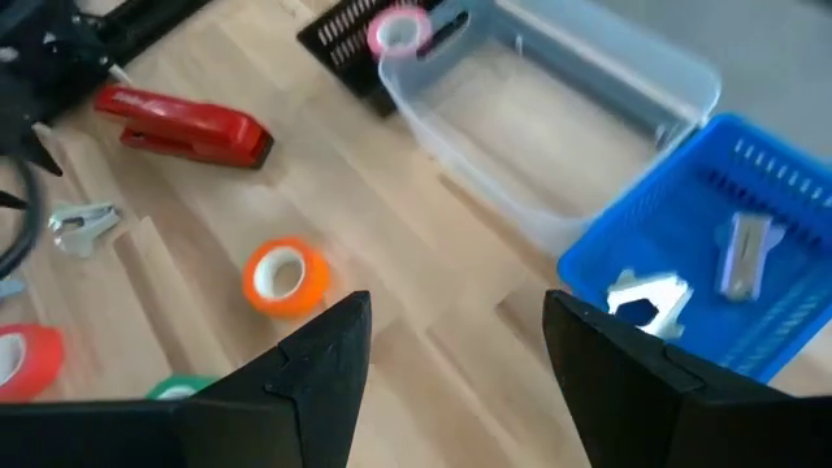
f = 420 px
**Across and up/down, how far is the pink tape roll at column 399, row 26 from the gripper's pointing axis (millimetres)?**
34 left, then 102 up

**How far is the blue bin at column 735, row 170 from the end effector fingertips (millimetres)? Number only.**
268

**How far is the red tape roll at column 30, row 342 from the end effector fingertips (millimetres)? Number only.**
428

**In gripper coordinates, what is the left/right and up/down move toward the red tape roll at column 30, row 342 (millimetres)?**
345 left, then 154 down

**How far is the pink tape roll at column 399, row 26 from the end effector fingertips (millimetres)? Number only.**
365

